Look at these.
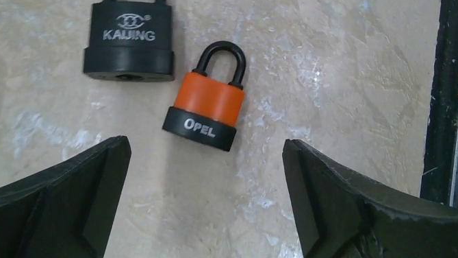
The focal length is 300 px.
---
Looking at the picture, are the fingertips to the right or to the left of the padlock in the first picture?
right
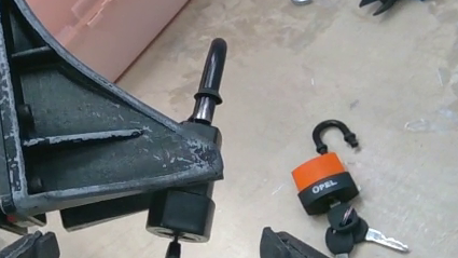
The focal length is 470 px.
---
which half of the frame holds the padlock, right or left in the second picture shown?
right
